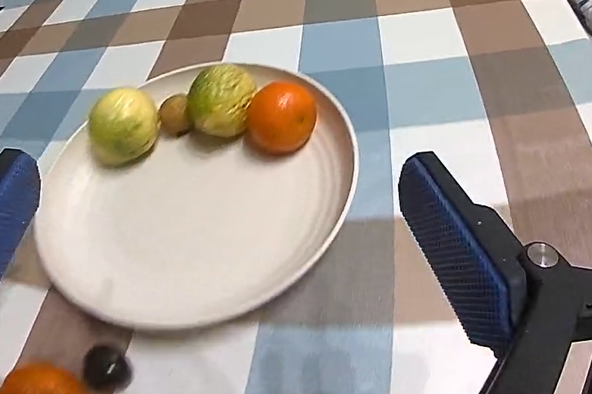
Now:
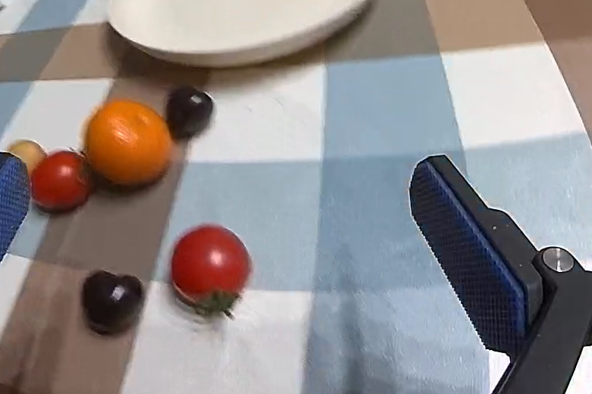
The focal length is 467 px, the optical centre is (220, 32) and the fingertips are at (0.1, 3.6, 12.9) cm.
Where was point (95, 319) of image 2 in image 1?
out of view
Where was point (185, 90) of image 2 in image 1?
[105, 349]
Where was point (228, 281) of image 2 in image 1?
out of view
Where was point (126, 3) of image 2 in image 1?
[60, 203]
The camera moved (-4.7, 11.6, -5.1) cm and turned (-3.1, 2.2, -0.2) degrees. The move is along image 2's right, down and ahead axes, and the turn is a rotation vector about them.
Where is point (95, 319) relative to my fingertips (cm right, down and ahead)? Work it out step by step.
Match in image 1: out of view, so can't triangulate
Estimated depth ≈ 15.0 cm
Right of the camera ≈ -4.8 cm
Down from the camera ≈ 11.0 cm
From the fingertips = (right, down, depth) - fingertips = (-4.8, 11.0, 15.0) - (0.1, 3.6, 12.9) = (-4.9, 7.4, 2.1) cm
Between the fingers? no
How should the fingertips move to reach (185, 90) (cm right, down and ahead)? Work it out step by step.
Match in image 1: (105, 349)
Lens distortion: too large to triangulate
Estimated depth ≈ 23.6 cm
Right of the camera = (x - centre x) × depth / focal length = (185 - 220) × 23.6 / 467 = -1.8 cm
Down from the camera = (y - centre y) × depth / focal length = (90 - 32) × 23.6 / 467 = 2.9 cm
From the fingertips = (right, down, depth) - fingertips = (-1.8, 2.9, 23.6) - (0.1, 3.6, 12.9) = (-1.9, -0.7, 10.7) cm
Between the fingers? no
